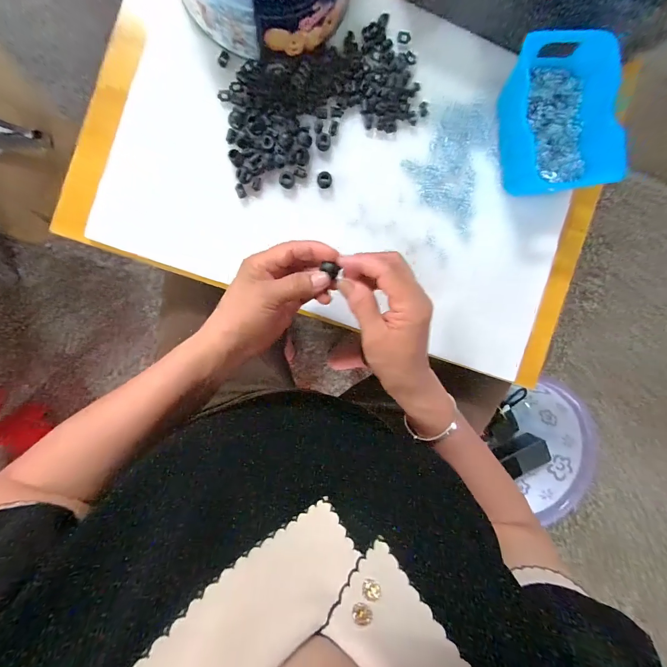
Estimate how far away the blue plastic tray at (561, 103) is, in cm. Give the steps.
Endpoints: (559, 30), (559, 192)
Physical span ~ 17.8 cm
Apparent span = 192 - 30 = 162 px
Focal length ~ 320 px
Distance = focal length * physical span / apparent span = 320 * 17.8 / 162 = 35.2 cm
